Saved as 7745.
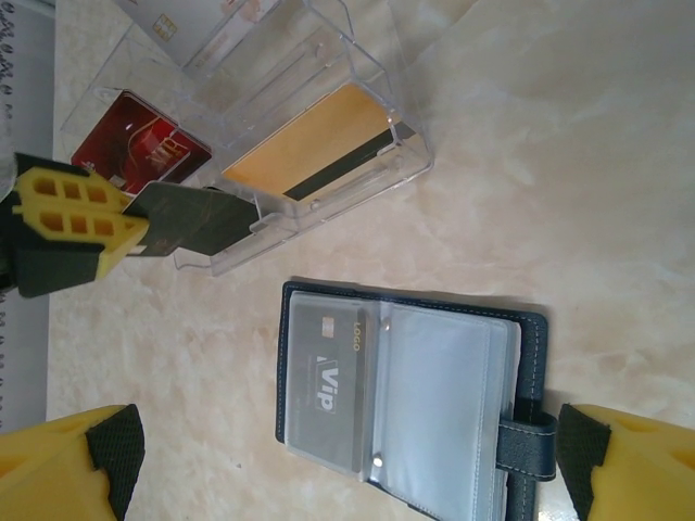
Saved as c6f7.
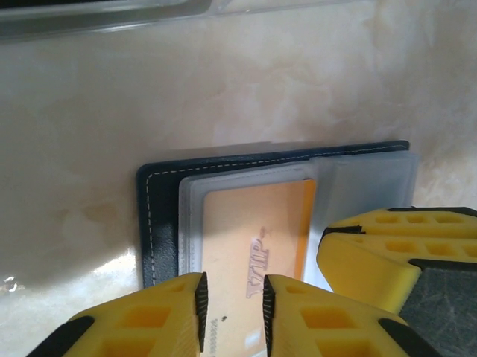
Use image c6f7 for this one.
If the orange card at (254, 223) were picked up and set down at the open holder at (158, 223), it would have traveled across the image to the left.
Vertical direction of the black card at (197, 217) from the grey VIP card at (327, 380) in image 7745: up
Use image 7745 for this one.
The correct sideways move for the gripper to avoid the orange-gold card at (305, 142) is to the right.
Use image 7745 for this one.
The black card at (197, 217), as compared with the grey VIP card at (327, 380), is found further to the left in the image.
